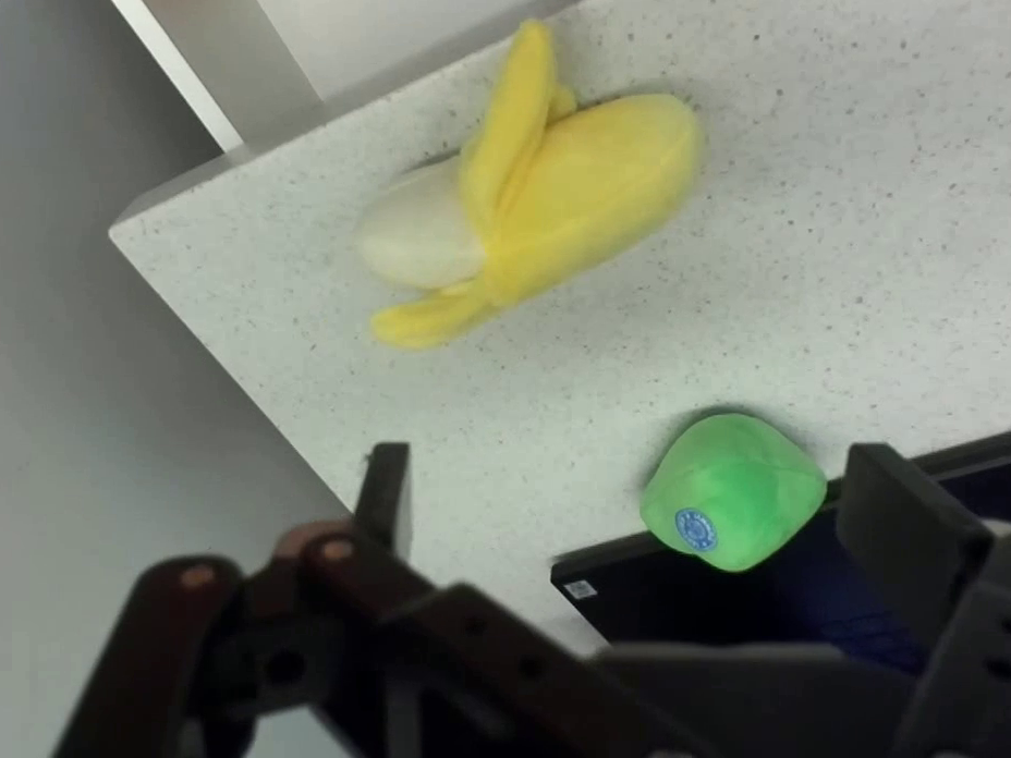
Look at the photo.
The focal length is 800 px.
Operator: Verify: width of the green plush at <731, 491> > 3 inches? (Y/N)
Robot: N
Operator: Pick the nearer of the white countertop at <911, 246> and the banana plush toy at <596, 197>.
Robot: banana plush toy
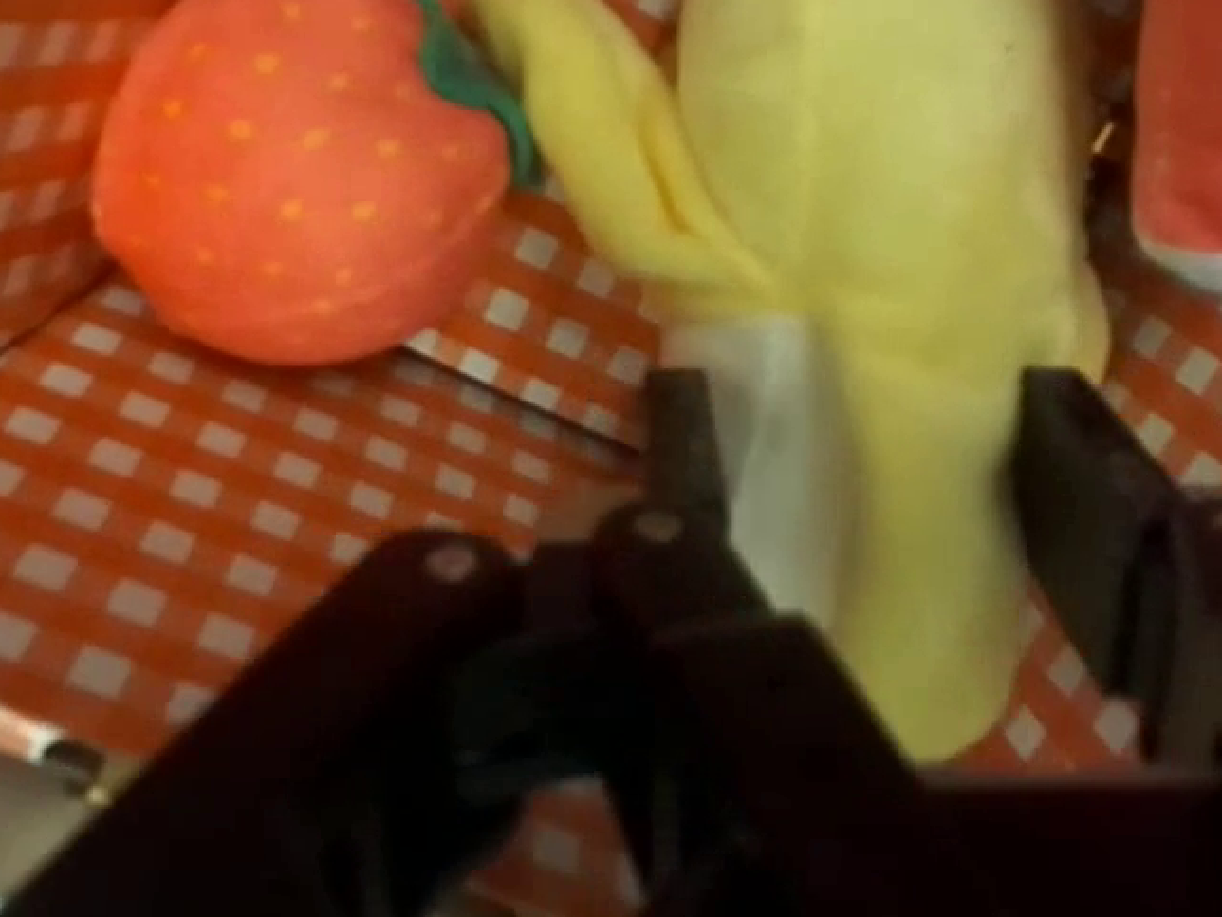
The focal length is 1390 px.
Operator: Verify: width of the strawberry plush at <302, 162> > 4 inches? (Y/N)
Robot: N
